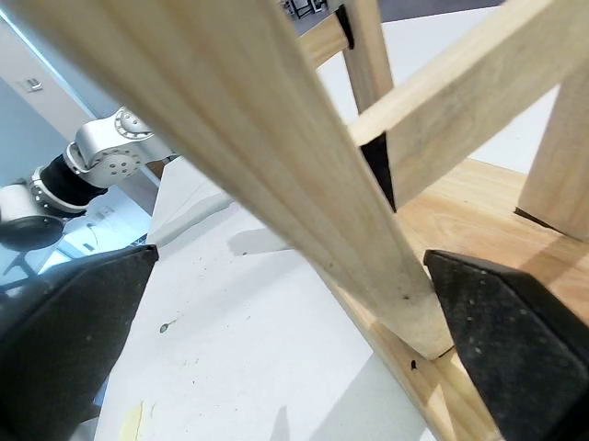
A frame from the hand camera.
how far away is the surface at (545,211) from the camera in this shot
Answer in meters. Approx. 0.147 m
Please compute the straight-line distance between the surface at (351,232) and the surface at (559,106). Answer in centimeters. Approx. 12.9 cm
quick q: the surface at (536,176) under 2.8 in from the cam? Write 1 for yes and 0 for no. 0
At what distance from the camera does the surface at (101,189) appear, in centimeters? Approx. 37.6 cm
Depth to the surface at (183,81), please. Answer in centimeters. Approx. 3.8 cm
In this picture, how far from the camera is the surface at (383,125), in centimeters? Approx. 6.3 cm
